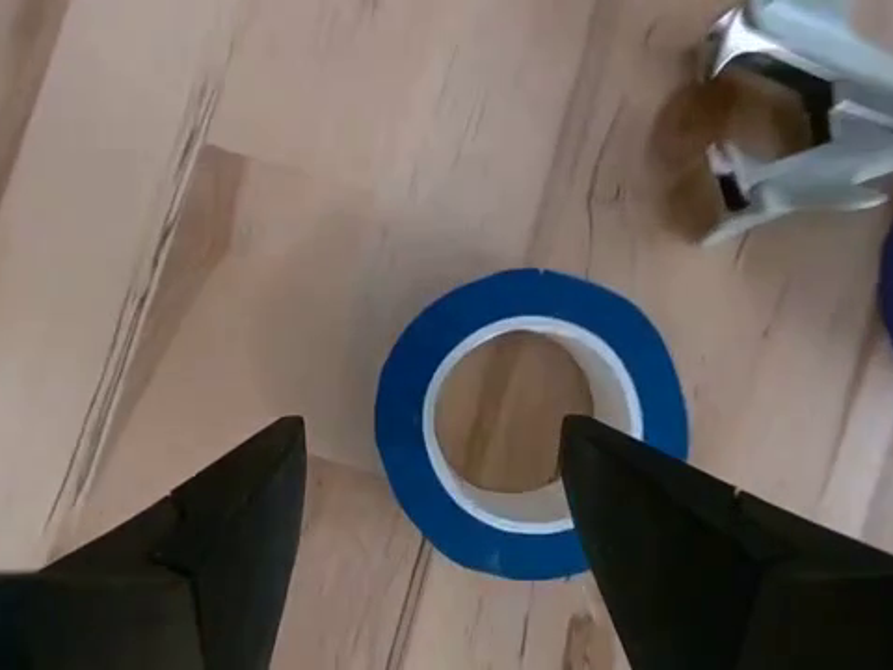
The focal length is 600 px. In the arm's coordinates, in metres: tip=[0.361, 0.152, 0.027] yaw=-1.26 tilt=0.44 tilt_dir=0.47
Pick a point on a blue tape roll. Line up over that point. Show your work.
Blue tape roll: at (534, 427)
Where the gripper would land: (442, 431)
Error right in the picture ≈ 0.021 m
Error up in the picture ≈ 0.000 m
Picture right, in the arm's axes = (cos(yaw), sin(yaw)) = (cos(-1.26), sin(-1.26)) = (0.306, -0.952)
Picture up, in the arm's axes = (-sin(yaw), cos(yaw)) = (0.952, 0.306)
Move = error right × picture right + error up × picture up = 0.021 × (0.306, -0.952) + 0.000 × (0.952, 0.306) = (0.006, -0.020) m
Target = tip + move = (0.361, 0.152) + (0.006, -0.020) = (0.367, 0.132) m
Distance to move = √(0.006² + (-0.020)²) = 0.021 m
Lined up already (within 0.02 m)? 0.021 ≥ 0.02, so no
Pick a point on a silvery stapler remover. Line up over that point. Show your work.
Silvery stapler remover: at (812, 112)
Where the gripper would land: (442, 431)
Error right in the picture ≈ 0.080 m
Error up in the picture ≈ 0.069 m
Picture right, in the arm's axes = (cos(yaw), sin(yaw)) = (cos(-1.26), sin(-1.26)) = (0.306, -0.952)
Picture up, in the arm's axes = (-sin(yaw), cos(yaw)) = (0.952, 0.306)
Move = error right × picture right + error up × picture up = 0.080 × (0.306, -0.952) + 0.069 × (0.952, 0.306) = (0.090, -0.055) m
Target = tip + move = (0.361, 0.152) + (0.090, -0.055) = (0.451, 0.097) m
Distance to move = √(0.090² + (-0.055)²) = 0.105 m
Lined up already (within 0.02 m)? 0.105 ≥ 0.02, so no
